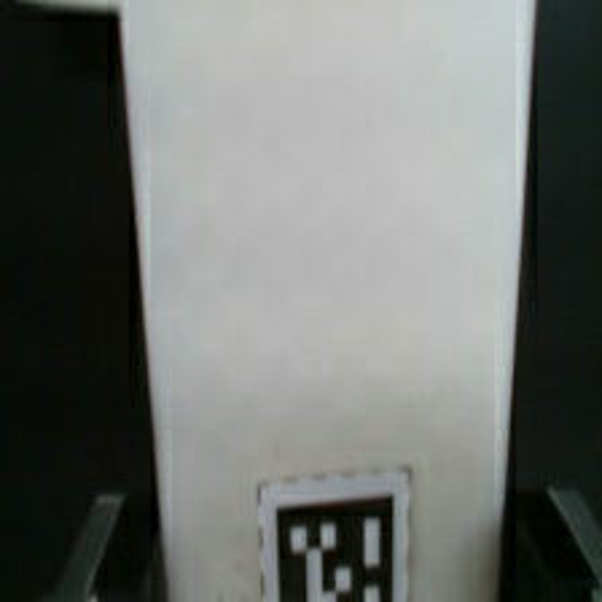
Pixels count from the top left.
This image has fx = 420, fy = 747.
Less than 30 centimetres from the camera: is that where pixel (x=4, y=213) is?
Answer: yes
At what distance from the camera does pixel (x=9, y=264) appear?
Answer: 21.2 centimetres
What's the z-distance of pixel (x=9, y=388) from the camera?
Answer: 21.8 centimetres
How far from the camera would you say pixel (x=9, y=393) is?
Answer: 21.8 centimetres
camera to pixel (x=4, y=237) distance pls
Answer: 21.1 centimetres
